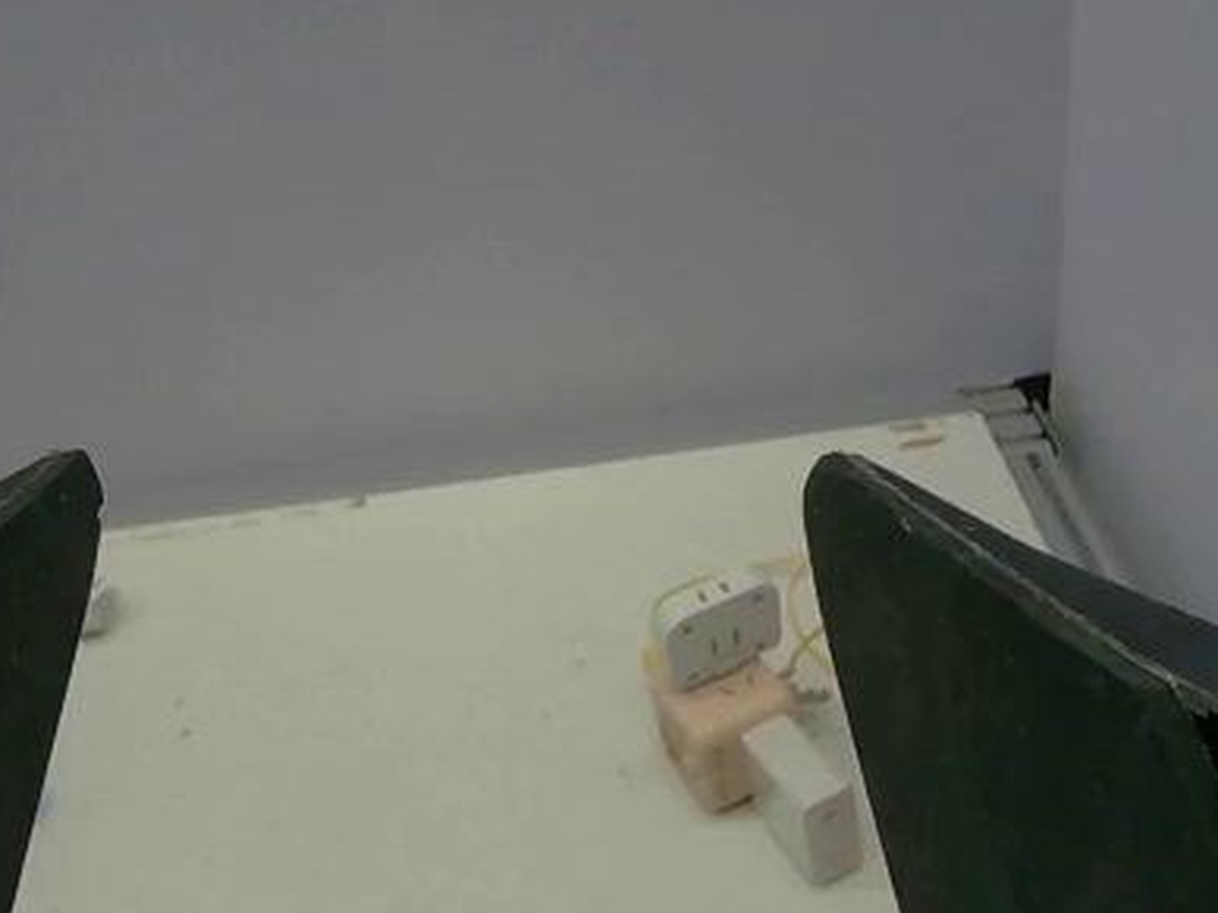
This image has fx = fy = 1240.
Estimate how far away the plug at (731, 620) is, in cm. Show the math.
Actual size ≈ 6.5 cm
Edges: (660, 648), (777, 602)
Size in pixels = √((777 - 660)² + (648 - 602)²) = 126 px
Depth = focal length × actual size / size in pixels = 1240 × 6.5 / 126 = 64.0 cm
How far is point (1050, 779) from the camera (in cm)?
8.9
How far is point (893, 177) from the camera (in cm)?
81.2
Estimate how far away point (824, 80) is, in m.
0.778
